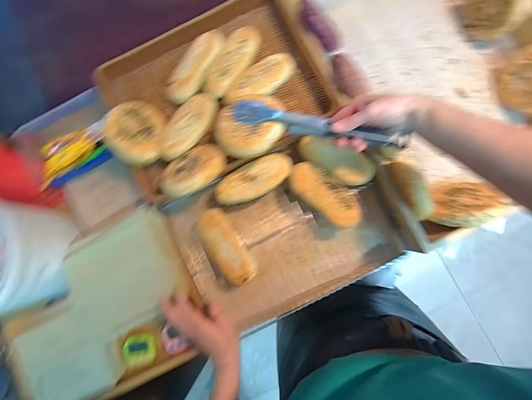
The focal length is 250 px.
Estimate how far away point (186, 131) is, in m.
0.475
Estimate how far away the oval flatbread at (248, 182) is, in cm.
49.9
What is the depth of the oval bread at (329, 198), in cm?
48.3
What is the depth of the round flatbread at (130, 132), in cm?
48.0
